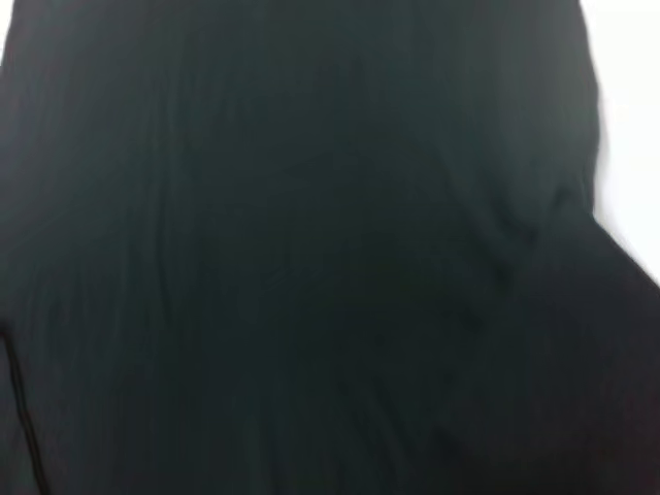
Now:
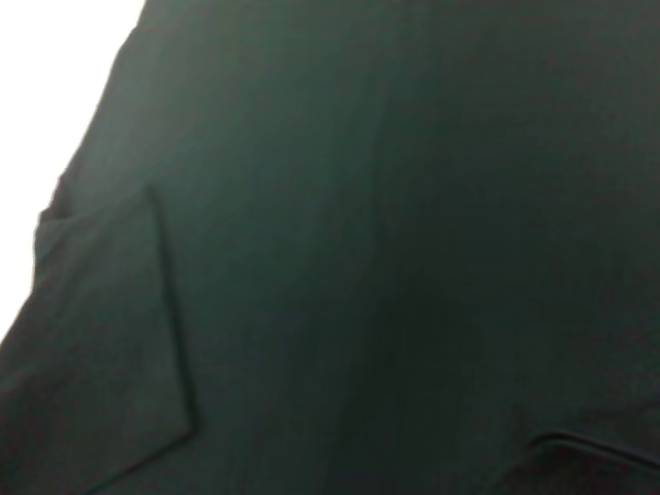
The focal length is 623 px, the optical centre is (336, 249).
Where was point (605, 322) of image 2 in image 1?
[316, 331]
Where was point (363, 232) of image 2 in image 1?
[153, 310]
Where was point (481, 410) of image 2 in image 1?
[246, 433]
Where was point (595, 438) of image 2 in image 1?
[320, 428]
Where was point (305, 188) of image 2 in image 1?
[108, 285]
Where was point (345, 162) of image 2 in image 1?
[134, 254]
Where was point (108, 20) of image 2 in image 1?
out of view
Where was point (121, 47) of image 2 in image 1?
out of view
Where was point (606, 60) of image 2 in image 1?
[294, 118]
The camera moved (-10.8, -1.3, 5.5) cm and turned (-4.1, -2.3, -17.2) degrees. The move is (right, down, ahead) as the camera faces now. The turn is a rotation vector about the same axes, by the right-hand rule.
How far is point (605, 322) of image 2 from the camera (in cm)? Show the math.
In image 1: (316, 331)
Lens distortion: small
With the camera's turn undone = (316, 331) rotated by (4.1, 2.3, 17.2) degrees = (324, 281)
Shift in x = 324 - 605 = -281 px
Pixels from centre = 324 - 336 = -12 px
Depth = (focal length × move right - pixels from centre × move ahead) / shift = (623 × (-10.8) - (-12) × 5.5) / (-281) = (-6728.4 - (-66)) / (-281) = -6662.4 / (-281) = 23.7 cm
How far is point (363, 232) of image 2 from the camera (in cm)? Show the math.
In image 1: (153, 310)
Lens distortion: small
With the camera's turn undone = (153, 310) rotated by (4.1, 2.3, 17.2) degrees = (177, 213)
Shift in x = 177 - 363 = -186 px
Pixels from centre = 177 - 336 = -159 px
Depth = (focal length × move right - pixels from centre × move ahead) / shift = (623 × (-10.8) - (-159) × 5.5) / (-186) = (-6728.4 - (-874.5)) / (-186) = -5853.9 / (-186) = 31.5 cm
